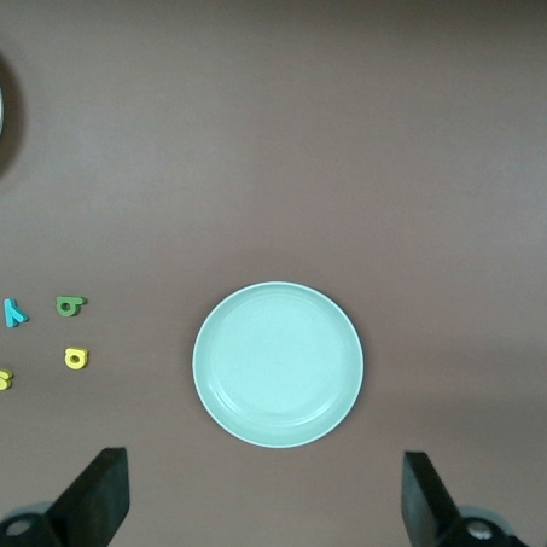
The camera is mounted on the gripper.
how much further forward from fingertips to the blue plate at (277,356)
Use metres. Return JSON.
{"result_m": 0.393}
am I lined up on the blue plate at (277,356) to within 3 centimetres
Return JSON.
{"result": false}
